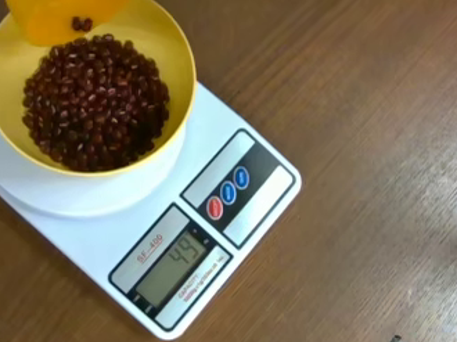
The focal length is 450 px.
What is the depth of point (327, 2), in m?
0.374
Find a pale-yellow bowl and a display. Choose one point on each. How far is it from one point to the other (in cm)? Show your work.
Pale-yellow bowl: at (143, 24), depth ≈ 28.2 cm
Display: at (162, 280), depth ≈ 30.0 cm
Gap in the image plane ≈ 16.4 cm
Depth gap = 30.0 − 28.2 = 1.8 cm
Distance = √(gap in the image plane² + depth gap²) = √(16.4² + 1.8²) = 16.5 cm
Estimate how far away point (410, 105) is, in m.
0.360
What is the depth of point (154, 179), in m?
0.297
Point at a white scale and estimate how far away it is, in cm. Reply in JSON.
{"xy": [159, 226], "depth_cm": 30.4}
